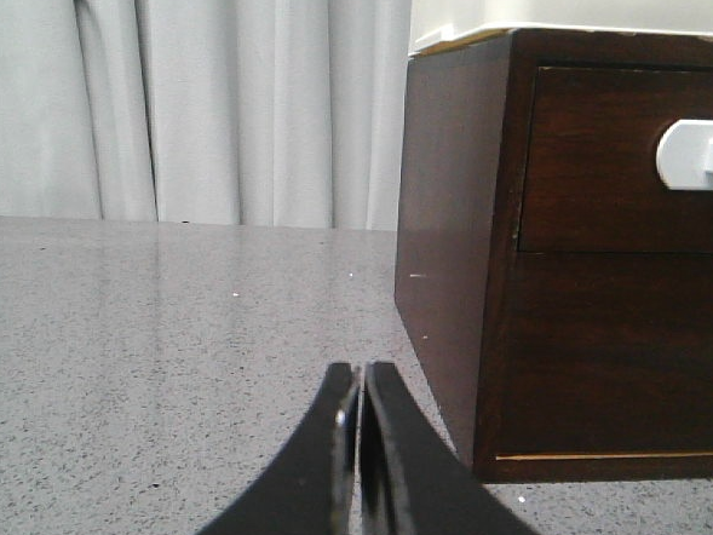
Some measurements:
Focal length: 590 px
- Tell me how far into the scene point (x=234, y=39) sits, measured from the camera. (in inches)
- ~27.6 in
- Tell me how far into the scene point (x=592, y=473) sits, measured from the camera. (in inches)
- ~11.9 in
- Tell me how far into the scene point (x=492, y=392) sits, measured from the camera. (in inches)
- ~11.2 in
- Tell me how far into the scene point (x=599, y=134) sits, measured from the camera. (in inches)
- ~10.0 in
